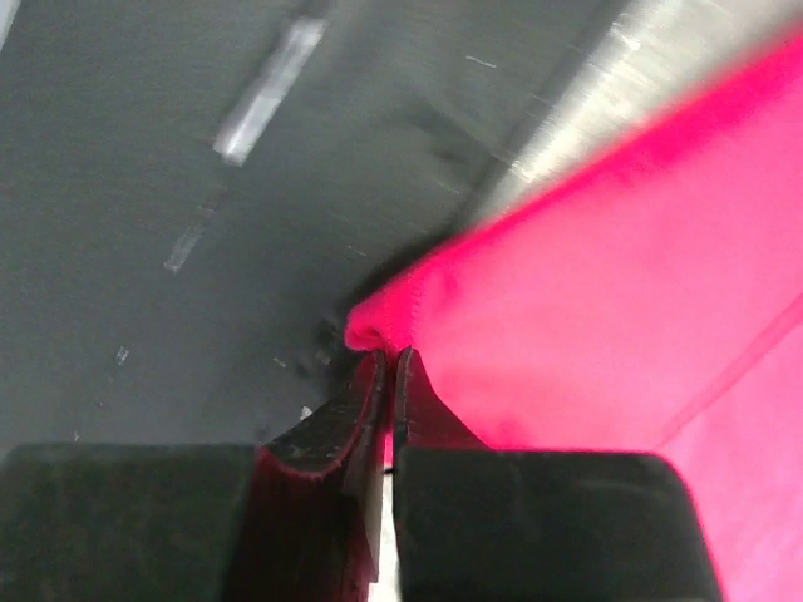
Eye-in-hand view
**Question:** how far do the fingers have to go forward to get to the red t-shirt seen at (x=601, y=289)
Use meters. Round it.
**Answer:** 0.02 meters

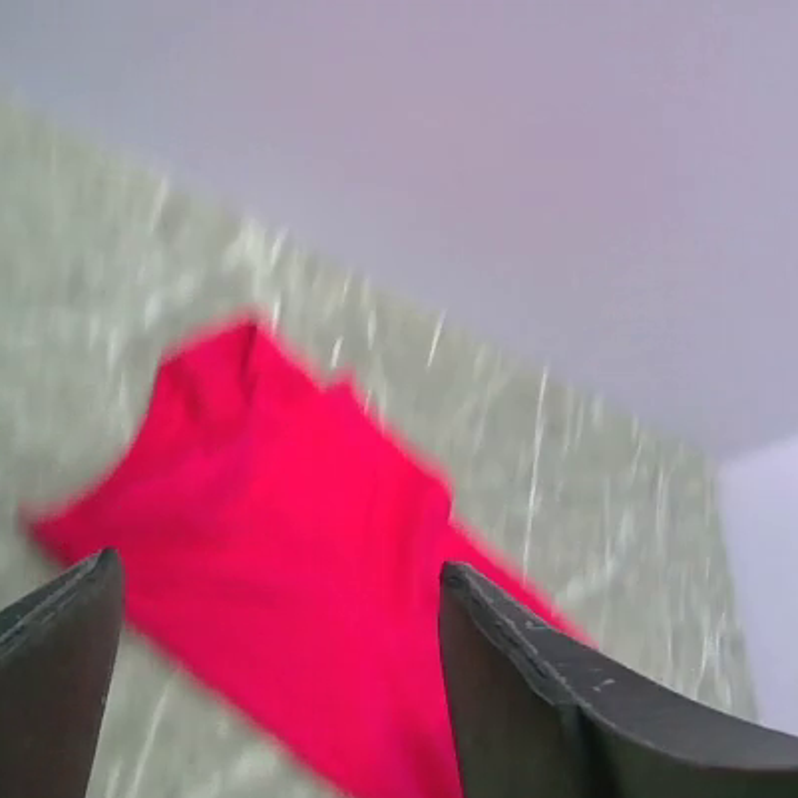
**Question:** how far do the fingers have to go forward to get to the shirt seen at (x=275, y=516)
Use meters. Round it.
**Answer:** 0.24 meters

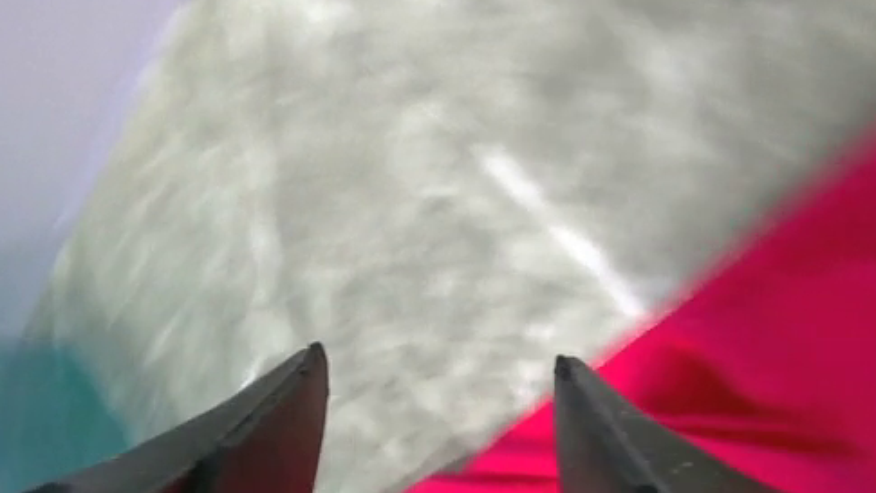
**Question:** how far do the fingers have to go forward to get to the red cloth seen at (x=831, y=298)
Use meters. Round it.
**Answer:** 0.04 meters

